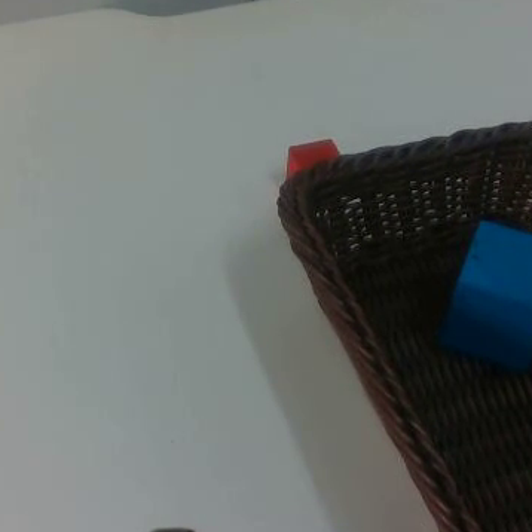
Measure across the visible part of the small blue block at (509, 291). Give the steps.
Real size ≈ 7.0 cm
Edges: (486, 360), (529, 234)
Apparent size = √((529 − 486)² + (360 − 234)²) = 133 px
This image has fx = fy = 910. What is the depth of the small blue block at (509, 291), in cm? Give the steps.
Distance = focal length × real size / apparent size = 910 × 7.0 / 133 = 47.9 cm
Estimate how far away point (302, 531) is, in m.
0.437
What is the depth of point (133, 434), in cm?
47.3
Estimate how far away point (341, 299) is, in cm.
44.6
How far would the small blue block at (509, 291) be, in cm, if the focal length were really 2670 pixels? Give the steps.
Distance = focal length × real size / apparent size = 2670 × 7.0 / 133 = 140.5 cm
